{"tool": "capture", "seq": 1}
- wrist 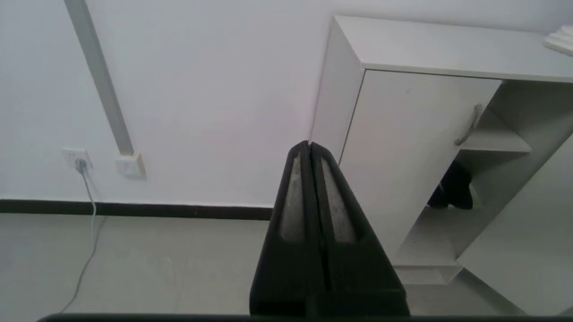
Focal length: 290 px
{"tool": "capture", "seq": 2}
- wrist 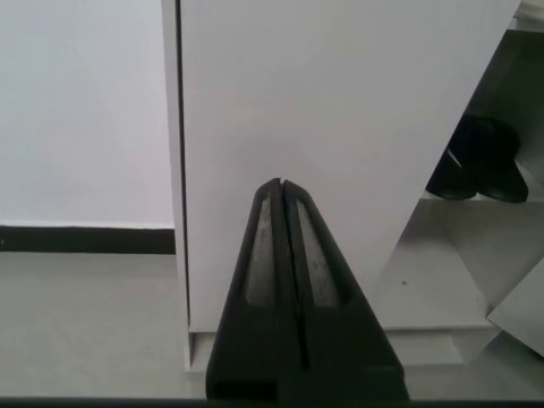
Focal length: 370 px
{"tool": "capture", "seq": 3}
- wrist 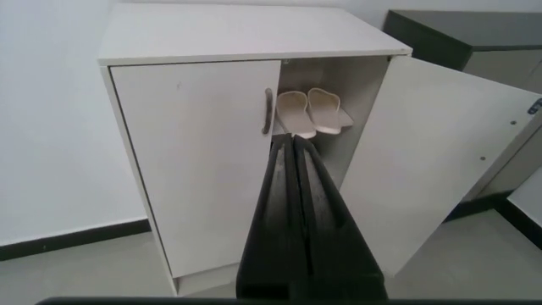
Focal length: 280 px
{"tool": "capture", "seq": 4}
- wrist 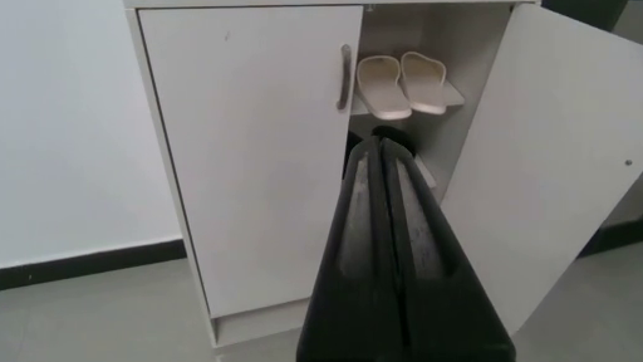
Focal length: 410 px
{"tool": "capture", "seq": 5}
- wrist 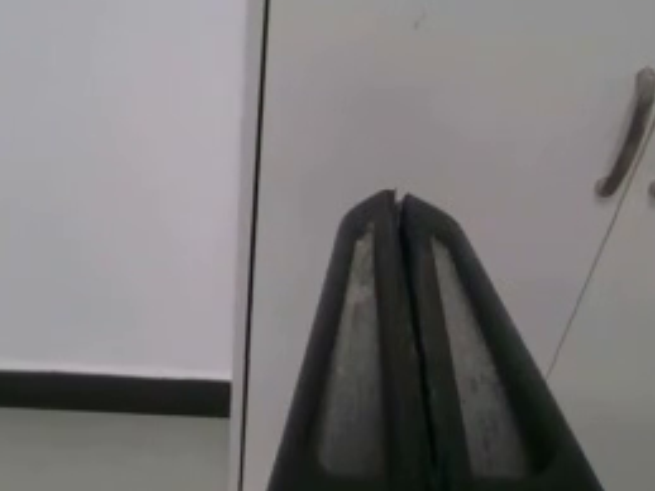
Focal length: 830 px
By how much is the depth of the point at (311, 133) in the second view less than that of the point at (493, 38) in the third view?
31.0 cm
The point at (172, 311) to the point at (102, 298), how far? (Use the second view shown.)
Approx. 13.8 cm
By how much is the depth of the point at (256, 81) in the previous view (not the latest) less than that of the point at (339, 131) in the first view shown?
8.5 cm
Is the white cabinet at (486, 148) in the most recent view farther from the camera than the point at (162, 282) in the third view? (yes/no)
No
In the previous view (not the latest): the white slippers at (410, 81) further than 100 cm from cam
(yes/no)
No
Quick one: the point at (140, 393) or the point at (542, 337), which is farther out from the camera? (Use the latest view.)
The point at (140, 393)
